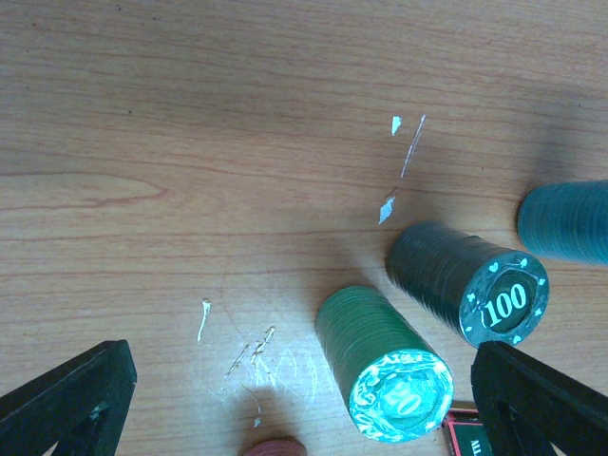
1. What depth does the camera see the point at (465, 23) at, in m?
approximately 0.164 metres
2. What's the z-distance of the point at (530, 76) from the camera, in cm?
approximately 17.6 centimetres
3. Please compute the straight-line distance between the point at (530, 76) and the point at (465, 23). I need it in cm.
approximately 4.3 centimetres
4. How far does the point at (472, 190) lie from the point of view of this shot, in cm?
approximately 18.1 centimetres
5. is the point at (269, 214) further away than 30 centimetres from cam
no
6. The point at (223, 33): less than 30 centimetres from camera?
yes
